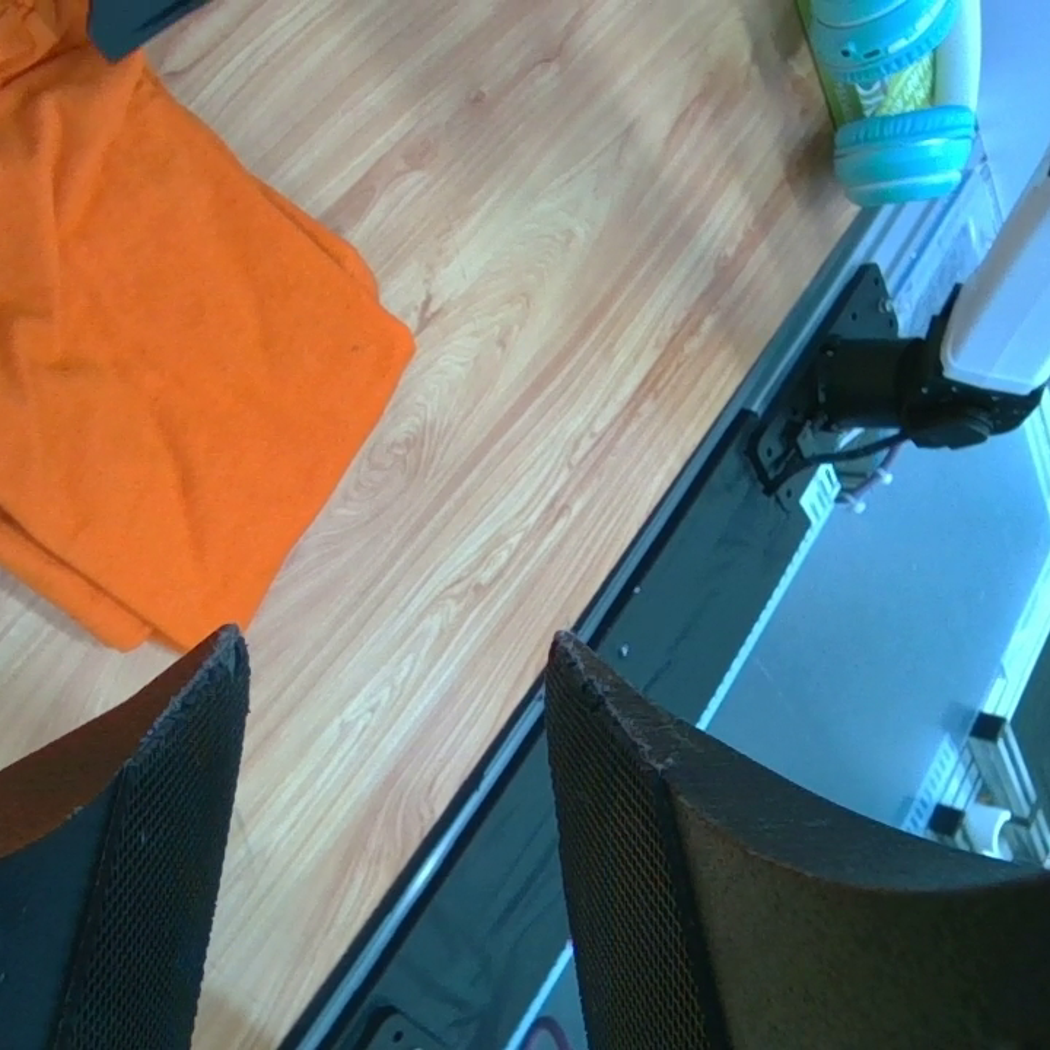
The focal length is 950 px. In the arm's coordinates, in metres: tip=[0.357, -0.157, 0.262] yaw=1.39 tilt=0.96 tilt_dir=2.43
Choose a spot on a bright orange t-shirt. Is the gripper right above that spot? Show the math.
Bright orange t-shirt: at (54, 330)
Where the gripper would land: (9, 534)
Gap right in the picture ≈ 0.014 m
Gap up in the picture ≈ 0.073 m
Picture right, in the arm's axes = (cos(yaw), sin(yaw)) = (cos(1.39), sin(1.39)) = (0.180, 0.984)
Picture up, in the arm's axes = (-sin(yaw), cos(yaw)) = (-0.984, 0.180)
Move = gap right * picture right + gap up * picture up = 0.014 * (0.180, 0.984) + 0.073 * (-0.984, 0.180) = (-0.069, 0.027) m
Target = tip + move = (0.357, -0.157) + (-0.069, 0.027) = (0.288, -0.130) m
Distance to move = sqrt((-0.069)^2 + 0.027^2) = 0.074 m
Lined up (within 0.02 m)? 0.074 >= 0.02, so no
